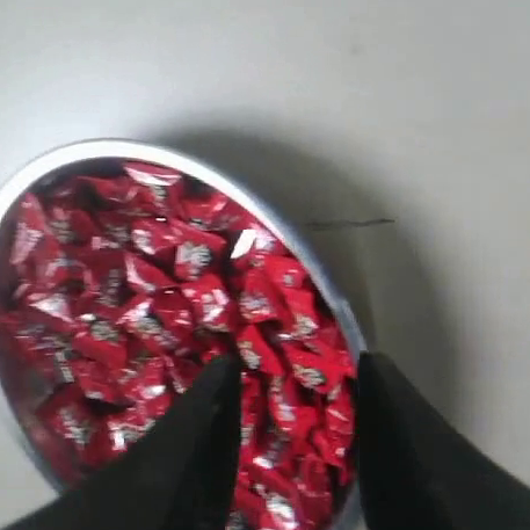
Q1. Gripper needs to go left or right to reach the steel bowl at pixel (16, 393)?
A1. left

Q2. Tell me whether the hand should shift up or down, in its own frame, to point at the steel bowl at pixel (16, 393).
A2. down

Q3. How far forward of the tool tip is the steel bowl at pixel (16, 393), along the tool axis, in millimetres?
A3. 185

